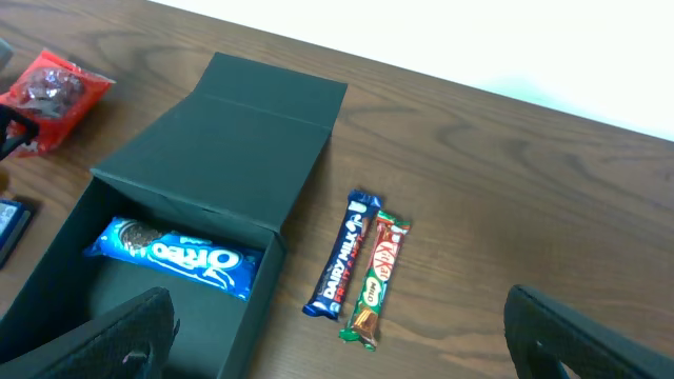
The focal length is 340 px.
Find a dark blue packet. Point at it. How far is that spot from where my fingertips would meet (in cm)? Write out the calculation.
Where the fingertips would meet: at (333, 313), depth ≈ 9.5 cm
Dark blue packet: at (323, 305), depth ≈ 34.9 cm
Ahead = object depth - fingertip depth = 34.9 - 9.5 = 25.4 cm
Right of the fingertips ≈ -1.0 cm
Down from the fingertips ≈ 8.6 cm
Distance = √(ahead² + right² + down²) = √(25.4² + (-1.0)² + 8.6²) = 26.8 cm
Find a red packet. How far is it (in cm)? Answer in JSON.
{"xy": [55, 93], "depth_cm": 42.3}
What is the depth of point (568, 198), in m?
0.416
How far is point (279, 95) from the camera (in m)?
0.468
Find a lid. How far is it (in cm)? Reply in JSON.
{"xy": [225, 153], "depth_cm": 38.1}
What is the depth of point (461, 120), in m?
0.459
